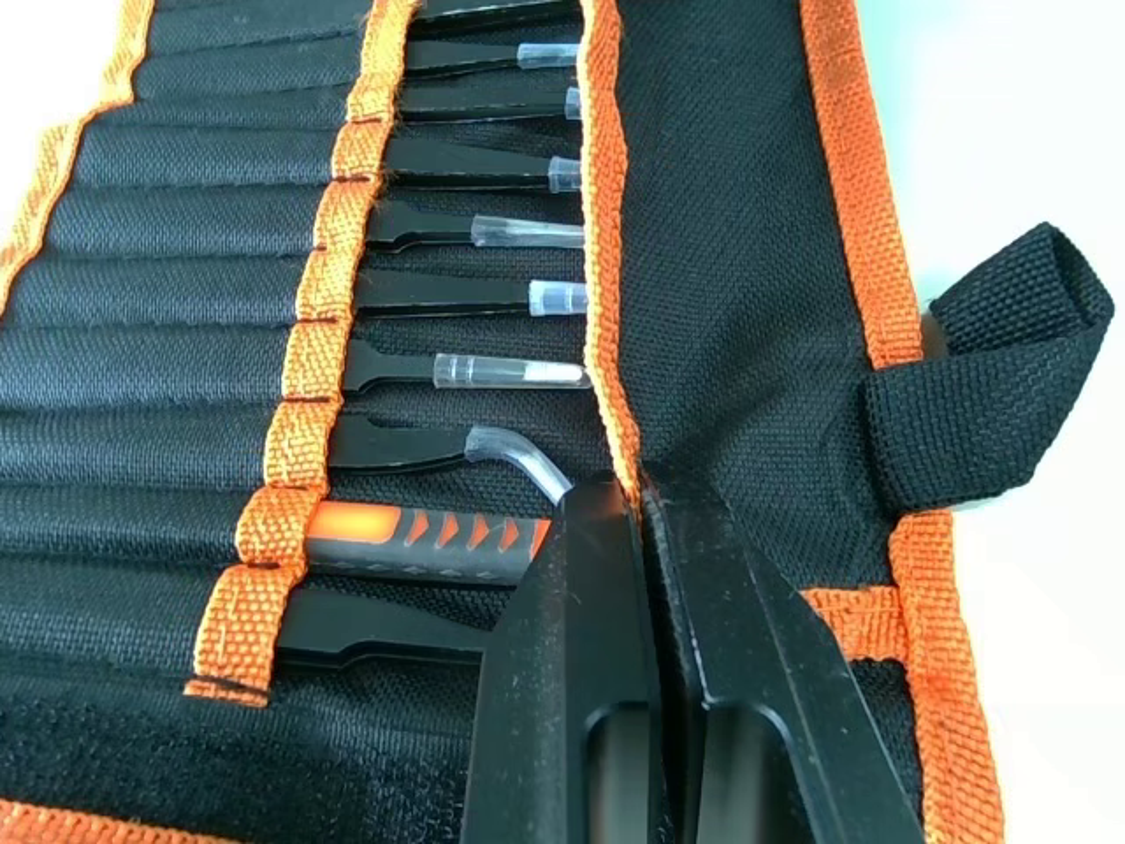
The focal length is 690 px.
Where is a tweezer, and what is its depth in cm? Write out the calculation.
Position in the image: (399, 227)
Edges: (368, 226), (580, 226)
Apparent size = 580 - 368 = 212 px
Physical size ≈ 3.8 cm
Distance from the camera = focal length × physical size / apparent size = 690 × 3.8 / 212 = 12.4 cm
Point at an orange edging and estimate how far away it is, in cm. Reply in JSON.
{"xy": [60, 141], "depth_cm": 14.4}
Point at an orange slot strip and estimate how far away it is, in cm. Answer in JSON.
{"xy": [962, 809], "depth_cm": 8.1}
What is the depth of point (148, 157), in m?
0.140
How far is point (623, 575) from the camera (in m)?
0.069
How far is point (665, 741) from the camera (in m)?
0.061
